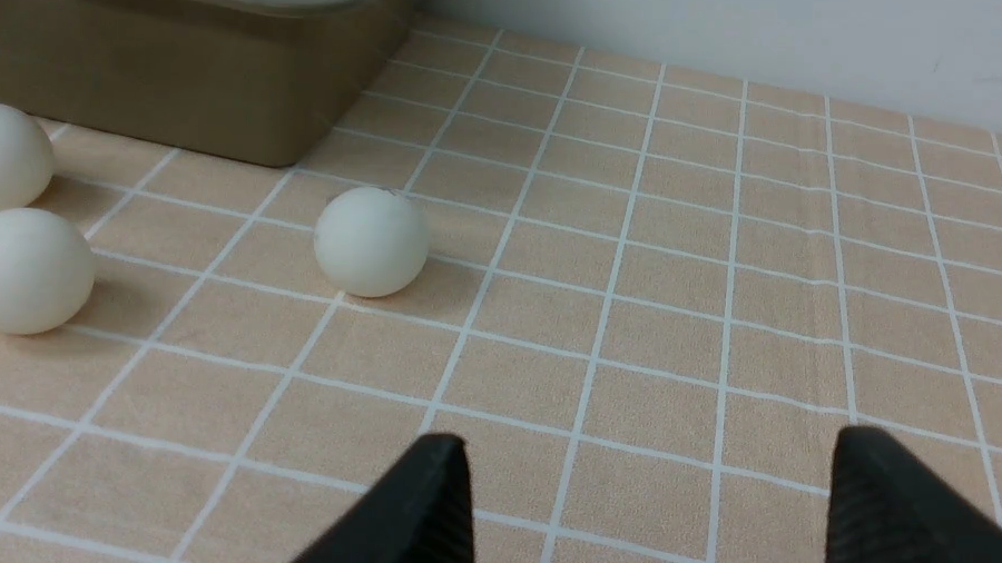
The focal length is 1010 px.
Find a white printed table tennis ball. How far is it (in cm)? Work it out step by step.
Location: (22, 258)
Edges: (22, 208), (22, 334)
Size in the image = 334 - 208 = 126 px
Physical size ≈ 3.9 cm
Depth = focal length * physical size / size in the image = 1010 * 3.9 / 126 = 31.3 cm
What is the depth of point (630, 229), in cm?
43.9
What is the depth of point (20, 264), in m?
0.31
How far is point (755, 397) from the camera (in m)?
0.36
